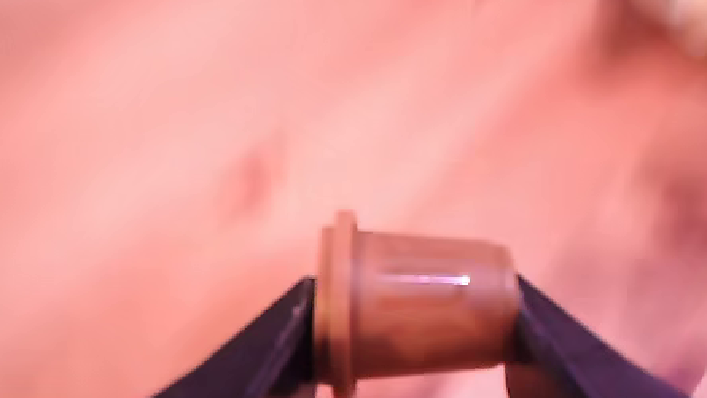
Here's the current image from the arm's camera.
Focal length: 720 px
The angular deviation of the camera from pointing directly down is 36 degrees.
